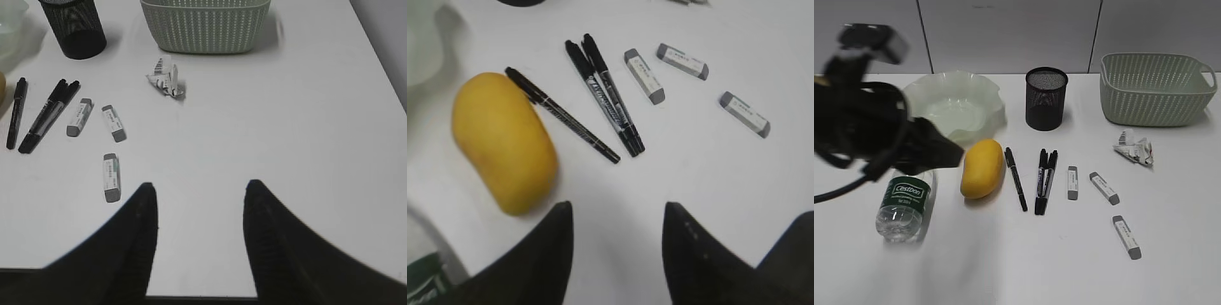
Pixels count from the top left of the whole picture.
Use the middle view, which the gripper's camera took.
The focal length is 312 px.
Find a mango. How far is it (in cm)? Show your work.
Position in the image: (503, 149)
Endpoints: (466, 82), (544, 197)
Apparent size = √((544 − 466)² + (197 − 82)²) = 139 px
Actual size ≈ 11.0 cm
Distance = focal length × actual size ÷ apparent size = 312 × 11.0 ÷ 139 = 24.7 cm
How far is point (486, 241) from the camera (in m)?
0.251
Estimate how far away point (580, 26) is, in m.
0.343
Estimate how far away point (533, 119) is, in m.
0.245
